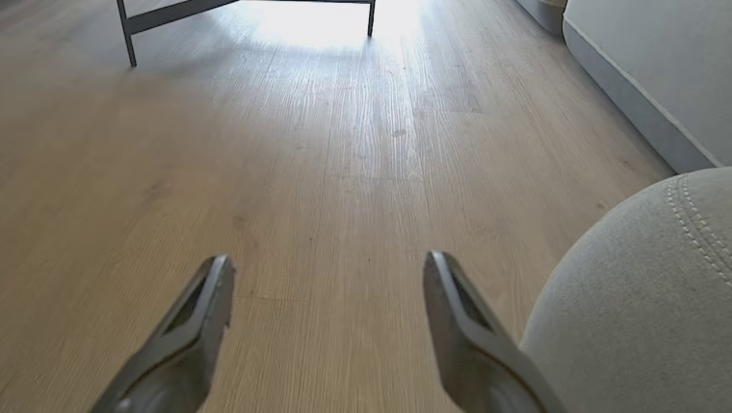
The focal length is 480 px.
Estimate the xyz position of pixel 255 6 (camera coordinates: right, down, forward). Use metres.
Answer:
(-0.377, -0.685, 1.578)

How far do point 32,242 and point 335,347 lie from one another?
47.8 cm

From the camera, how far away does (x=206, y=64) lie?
119.0 cm

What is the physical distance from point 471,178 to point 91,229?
0.636 m

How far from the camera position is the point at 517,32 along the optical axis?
1.502 m

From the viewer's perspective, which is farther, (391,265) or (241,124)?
(241,124)

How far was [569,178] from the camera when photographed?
35.20 inches

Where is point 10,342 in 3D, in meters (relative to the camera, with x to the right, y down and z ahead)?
(-0.424, 0.163, 0.532)

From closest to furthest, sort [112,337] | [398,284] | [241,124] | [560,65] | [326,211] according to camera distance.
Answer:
[112,337] < [398,284] < [326,211] < [241,124] < [560,65]

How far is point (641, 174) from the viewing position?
3.024ft

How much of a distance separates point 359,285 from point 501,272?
0.664 feet

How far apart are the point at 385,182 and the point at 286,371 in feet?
1.294

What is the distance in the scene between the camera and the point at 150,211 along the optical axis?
73.2 cm

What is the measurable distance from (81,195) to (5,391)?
35.3 cm

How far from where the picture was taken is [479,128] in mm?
1011

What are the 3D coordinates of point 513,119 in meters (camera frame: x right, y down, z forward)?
(0.317, -0.189, 1.054)

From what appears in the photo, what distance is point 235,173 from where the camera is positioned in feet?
2.723

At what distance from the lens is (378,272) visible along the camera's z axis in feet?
2.204

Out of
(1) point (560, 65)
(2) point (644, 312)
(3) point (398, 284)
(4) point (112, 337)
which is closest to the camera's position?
(2) point (644, 312)

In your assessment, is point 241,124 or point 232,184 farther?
point 241,124

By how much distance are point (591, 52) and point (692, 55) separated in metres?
0.350

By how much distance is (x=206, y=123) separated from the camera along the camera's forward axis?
955mm

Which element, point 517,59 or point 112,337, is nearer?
point 112,337
